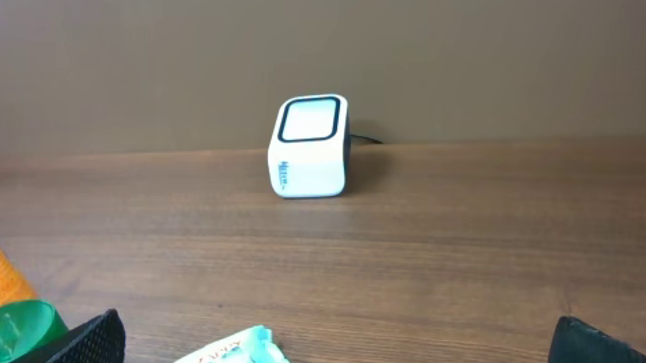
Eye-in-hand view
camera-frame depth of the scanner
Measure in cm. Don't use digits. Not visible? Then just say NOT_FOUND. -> fifty centimetres
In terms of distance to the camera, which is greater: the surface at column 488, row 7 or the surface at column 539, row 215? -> the surface at column 488, row 7
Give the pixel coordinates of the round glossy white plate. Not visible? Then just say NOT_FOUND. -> NOT_FOUND
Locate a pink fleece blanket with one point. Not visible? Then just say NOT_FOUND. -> NOT_FOUND
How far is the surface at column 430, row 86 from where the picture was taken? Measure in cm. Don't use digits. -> fifty-seven centimetres
